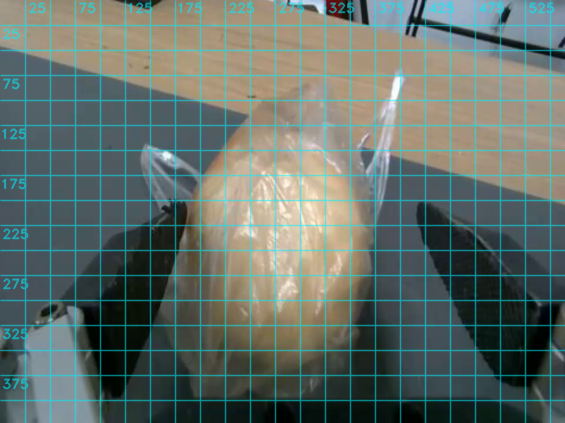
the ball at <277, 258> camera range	3.7 in
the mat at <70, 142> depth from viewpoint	7.1 in
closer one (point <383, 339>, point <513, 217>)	point <383, 339>
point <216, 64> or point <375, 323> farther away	point <216, 64>
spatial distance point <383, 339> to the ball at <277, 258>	2.7 in
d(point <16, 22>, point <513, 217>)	17.1 in
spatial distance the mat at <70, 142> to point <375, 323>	7.8 in
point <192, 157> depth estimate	7.3 in
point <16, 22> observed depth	10.5 in
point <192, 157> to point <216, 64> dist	4.5 in
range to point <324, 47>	12.8 in
